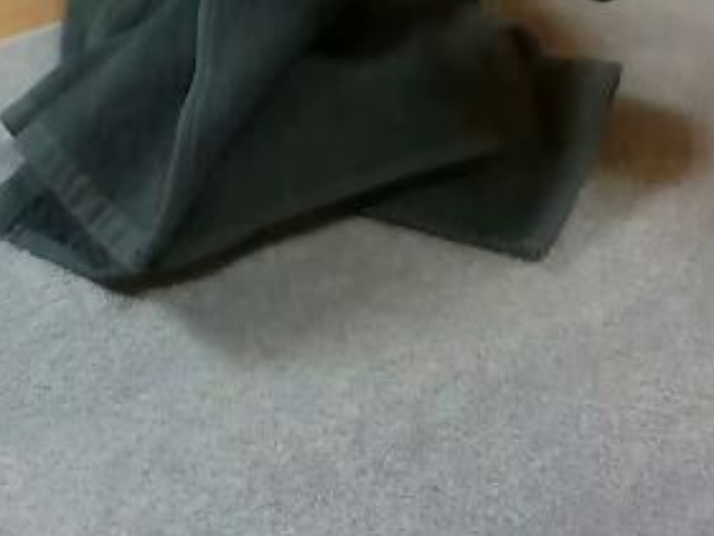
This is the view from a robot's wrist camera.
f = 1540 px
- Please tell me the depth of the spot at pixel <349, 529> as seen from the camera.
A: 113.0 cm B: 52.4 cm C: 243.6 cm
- B
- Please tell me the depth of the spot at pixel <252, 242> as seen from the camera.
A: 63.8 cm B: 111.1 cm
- A
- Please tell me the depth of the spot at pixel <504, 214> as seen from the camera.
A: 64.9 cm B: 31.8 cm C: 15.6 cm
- A
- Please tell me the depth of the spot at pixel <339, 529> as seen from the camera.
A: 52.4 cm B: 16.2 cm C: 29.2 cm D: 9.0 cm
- A
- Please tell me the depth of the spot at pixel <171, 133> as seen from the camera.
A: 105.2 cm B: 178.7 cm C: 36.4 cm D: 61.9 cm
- D
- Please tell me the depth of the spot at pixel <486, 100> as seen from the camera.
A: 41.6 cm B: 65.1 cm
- B
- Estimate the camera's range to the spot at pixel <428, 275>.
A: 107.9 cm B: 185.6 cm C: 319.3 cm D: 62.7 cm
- D
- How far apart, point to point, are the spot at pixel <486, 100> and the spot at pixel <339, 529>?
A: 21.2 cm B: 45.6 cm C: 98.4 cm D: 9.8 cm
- A
